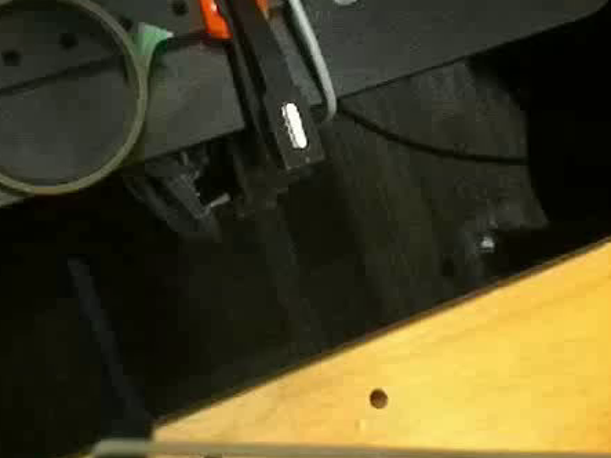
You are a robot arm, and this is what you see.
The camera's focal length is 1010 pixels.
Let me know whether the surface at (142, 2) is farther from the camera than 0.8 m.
no
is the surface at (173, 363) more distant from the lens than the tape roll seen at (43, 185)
yes
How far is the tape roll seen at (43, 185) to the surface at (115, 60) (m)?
0.063 m
